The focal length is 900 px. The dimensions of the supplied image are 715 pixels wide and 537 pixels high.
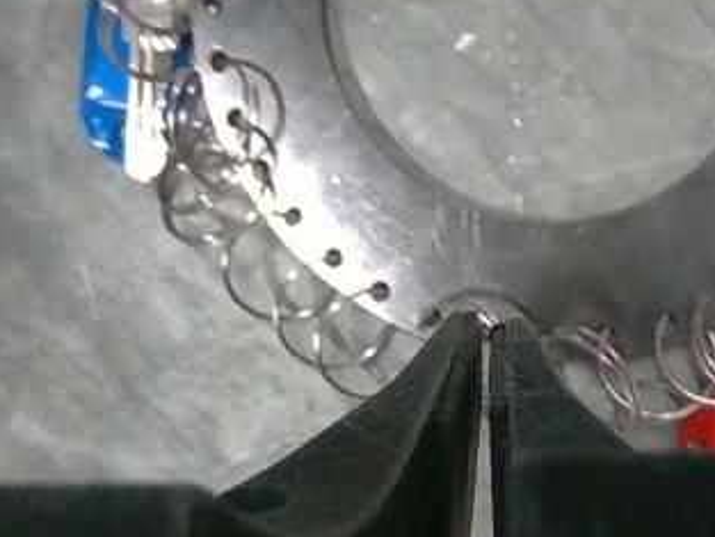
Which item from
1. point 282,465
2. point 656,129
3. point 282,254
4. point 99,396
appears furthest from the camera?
point 99,396

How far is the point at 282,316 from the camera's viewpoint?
0.193m

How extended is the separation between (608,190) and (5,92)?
13.1 centimetres

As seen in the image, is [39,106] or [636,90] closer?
[636,90]

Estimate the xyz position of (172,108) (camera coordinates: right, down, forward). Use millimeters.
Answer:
(-37, -33, 193)

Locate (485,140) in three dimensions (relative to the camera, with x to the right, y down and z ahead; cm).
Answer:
(2.5, -2.5, 17.3)

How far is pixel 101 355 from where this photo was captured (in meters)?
0.210

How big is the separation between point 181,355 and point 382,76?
0.244ft

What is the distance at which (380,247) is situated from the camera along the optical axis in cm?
18.3

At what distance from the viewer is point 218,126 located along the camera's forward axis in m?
0.190

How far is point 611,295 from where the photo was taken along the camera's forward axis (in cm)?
16.9

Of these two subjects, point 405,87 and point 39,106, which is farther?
point 39,106

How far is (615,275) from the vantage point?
16.8 centimetres

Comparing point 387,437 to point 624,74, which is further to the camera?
point 624,74

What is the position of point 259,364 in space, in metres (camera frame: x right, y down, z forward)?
(-0.020, 0.020, 0.197)

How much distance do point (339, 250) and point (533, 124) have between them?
0.047 meters

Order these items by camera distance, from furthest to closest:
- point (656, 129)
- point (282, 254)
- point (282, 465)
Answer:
point (282, 254) → point (656, 129) → point (282, 465)

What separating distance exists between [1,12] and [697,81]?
0.480 ft

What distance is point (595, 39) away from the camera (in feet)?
0.532

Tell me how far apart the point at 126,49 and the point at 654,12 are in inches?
4.22

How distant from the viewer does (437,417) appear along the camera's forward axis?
0.098 metres

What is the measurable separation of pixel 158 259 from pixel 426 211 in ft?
0.196

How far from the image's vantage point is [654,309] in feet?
0.547
